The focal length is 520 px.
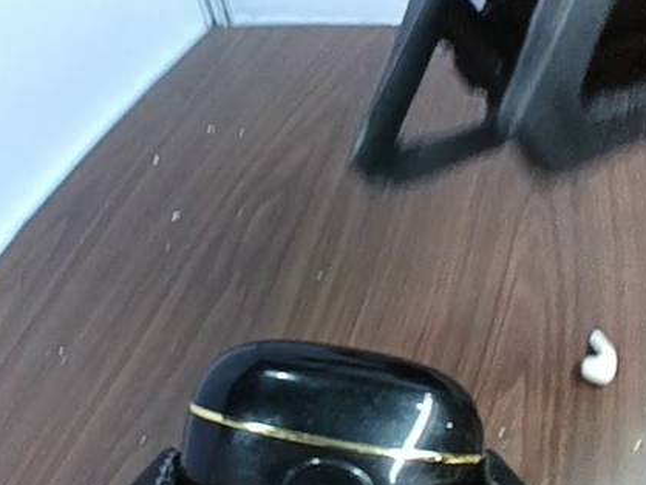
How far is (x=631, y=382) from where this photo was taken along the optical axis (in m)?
0.242

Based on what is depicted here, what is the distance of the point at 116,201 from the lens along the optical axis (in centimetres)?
42.3

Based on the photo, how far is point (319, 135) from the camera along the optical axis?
1.419 ft

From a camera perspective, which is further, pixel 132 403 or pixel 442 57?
pixel 442 57

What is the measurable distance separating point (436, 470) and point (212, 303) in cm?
27.0

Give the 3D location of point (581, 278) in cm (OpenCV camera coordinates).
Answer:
(15.8, 2.4, 29.2)

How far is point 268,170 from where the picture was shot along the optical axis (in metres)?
0.413

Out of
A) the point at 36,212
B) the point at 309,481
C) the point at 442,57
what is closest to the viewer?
the point at 309,481

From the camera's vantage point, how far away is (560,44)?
77 millimetres

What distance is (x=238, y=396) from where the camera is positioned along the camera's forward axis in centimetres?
8.2

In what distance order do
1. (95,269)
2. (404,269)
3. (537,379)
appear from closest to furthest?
1. (537,379)
2. (404,269)
3. (95,269)

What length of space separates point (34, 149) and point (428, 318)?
40.9cm

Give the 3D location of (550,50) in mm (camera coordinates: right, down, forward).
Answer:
(38, -32, 77)

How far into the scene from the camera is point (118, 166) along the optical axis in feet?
1.507

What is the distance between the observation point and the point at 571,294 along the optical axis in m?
0.287

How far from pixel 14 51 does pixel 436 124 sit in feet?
1.306

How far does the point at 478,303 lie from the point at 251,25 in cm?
48.2

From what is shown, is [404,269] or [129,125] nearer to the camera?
[404,269]

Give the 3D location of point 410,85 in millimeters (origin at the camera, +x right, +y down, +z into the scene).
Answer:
(26, -46, 146)

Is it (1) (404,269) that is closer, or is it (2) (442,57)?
(1) (404,269)

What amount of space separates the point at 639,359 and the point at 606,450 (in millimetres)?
58

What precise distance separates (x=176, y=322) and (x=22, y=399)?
12.4cm

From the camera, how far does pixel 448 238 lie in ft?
1.094
